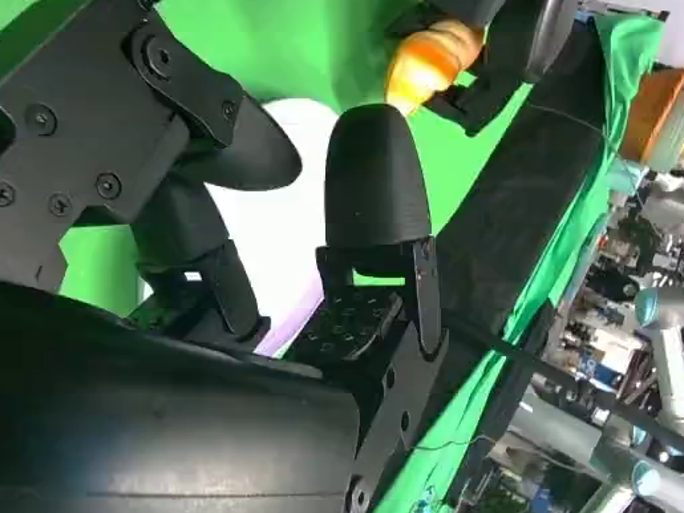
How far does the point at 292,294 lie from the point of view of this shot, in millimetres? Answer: 404
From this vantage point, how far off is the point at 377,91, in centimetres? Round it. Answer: 40
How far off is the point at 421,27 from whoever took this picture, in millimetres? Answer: 348
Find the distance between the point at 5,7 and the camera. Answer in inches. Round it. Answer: 8
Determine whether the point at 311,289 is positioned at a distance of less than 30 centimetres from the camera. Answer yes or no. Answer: no
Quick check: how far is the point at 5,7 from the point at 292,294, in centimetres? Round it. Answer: 26
